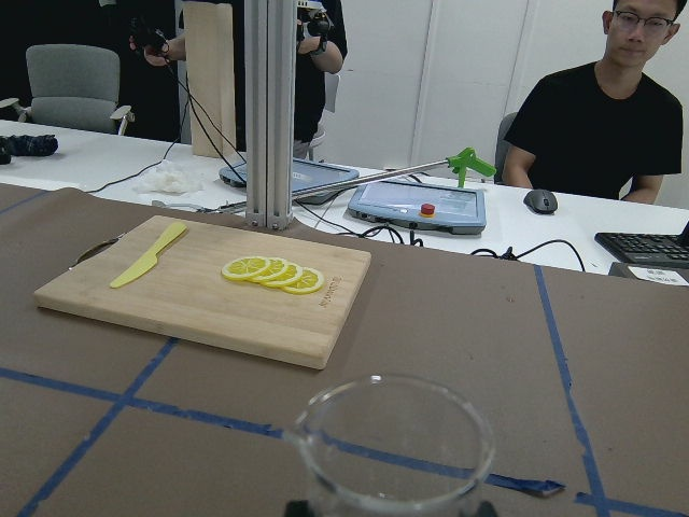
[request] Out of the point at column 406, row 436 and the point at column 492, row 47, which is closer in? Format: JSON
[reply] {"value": "point at column 406, row 436"}
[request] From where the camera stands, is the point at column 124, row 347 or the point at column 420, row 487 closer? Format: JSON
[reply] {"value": "point at column 420, row 487"}
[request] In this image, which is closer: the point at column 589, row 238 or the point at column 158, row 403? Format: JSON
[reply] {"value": "point at column 158, row 403"}
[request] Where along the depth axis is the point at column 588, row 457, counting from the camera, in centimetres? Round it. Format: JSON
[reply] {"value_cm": 41}
